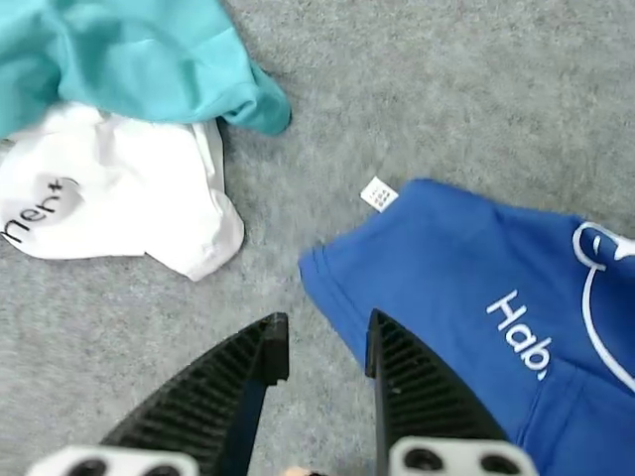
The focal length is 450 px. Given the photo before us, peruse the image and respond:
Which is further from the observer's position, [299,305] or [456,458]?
[299,305]

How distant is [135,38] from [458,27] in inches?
7.17

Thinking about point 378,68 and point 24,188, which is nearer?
point 24,188

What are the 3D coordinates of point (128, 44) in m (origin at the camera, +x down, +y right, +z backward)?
(-0.101, -0.096, -0.242)

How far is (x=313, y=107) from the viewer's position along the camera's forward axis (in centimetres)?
26.9

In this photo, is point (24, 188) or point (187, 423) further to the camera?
point (24, 188)

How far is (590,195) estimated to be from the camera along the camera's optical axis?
261mm

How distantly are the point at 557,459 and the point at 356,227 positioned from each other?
16.0cm

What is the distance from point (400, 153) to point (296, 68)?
79 mm

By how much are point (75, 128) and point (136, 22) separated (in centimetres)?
6.7

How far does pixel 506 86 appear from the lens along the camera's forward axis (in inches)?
10.33

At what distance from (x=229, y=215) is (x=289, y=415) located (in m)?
0.13

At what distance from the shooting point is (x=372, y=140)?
0.876 ft

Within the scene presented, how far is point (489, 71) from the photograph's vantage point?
0.26 m

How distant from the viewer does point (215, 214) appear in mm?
245

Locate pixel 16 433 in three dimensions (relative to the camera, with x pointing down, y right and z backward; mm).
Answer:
(126, -183, -282)

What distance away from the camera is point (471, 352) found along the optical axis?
24.1 centimetres

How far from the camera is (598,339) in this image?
0.788 ft

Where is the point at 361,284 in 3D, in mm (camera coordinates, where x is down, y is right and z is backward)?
(29, 30, -254)

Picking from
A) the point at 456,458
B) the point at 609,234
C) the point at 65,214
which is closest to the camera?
the point at 456,458

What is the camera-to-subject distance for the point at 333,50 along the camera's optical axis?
267 millimetres

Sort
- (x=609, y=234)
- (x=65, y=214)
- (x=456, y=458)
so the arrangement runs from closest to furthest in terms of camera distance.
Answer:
(x=456, y=458) → (x=609, y=234) → (x=65, y=214)

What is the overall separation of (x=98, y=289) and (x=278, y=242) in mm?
114
